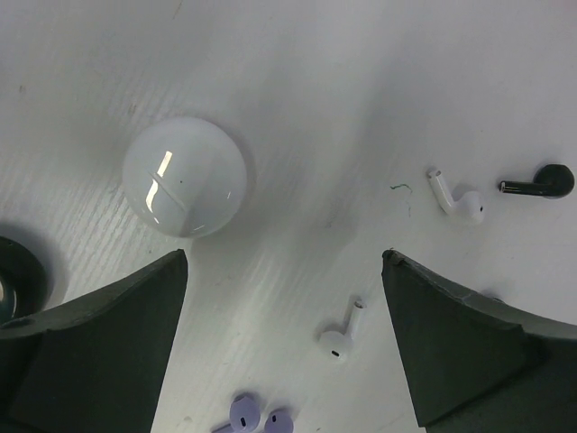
- gripper has to go right for the black earbud located at (554, 180)? Reply YES or NO.
- YES
